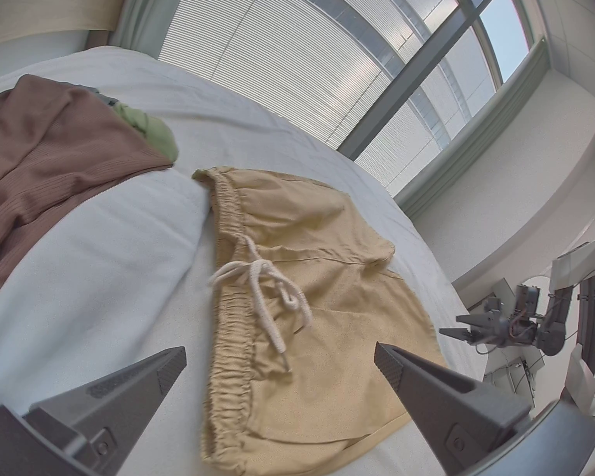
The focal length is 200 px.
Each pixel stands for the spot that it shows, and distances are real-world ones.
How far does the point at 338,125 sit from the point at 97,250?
1552 mm

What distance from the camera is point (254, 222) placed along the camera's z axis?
22.4 cm

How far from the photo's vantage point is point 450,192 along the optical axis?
1.741 m

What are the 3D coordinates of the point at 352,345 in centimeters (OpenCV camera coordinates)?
(7.2, 13.4, 23.2)

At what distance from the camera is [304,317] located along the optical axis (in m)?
0.176

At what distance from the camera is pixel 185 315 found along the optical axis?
141mm

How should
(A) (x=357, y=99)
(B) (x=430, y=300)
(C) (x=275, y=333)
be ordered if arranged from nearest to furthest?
(C) (x=275, y=333) < (B) (x=430, y=300) < (A) (x=357, y=99)

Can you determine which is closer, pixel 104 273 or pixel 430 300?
pixel 104 273

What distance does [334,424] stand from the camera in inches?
5.78

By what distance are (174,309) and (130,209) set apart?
0.089 meters

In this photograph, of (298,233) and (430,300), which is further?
(430,300)

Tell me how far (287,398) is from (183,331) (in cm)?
10.5

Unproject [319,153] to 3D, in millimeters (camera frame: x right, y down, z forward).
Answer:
(100, -362, 835)

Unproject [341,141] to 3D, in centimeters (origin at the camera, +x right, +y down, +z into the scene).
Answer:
(34.3, -72.9, 144.6)

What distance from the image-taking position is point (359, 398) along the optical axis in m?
0.183

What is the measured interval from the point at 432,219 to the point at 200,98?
212.9 centimetres

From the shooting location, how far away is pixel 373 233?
0.528 metres

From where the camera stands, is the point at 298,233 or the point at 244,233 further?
the point at 298,233

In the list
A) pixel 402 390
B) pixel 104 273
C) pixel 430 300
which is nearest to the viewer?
pixel 402 390

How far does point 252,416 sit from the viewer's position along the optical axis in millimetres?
107

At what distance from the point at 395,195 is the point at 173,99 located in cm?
188.3

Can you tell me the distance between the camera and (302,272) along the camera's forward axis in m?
0.242

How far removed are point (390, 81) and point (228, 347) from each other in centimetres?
172.6
